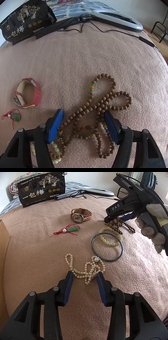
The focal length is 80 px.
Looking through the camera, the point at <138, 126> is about 98 mm away.
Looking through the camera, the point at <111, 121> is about 84 mm away.
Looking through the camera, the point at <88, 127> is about 102 mm away.
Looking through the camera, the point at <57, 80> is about 136 mm away.
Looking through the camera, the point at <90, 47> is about 169 mm away.
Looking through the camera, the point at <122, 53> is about 161 mm away.
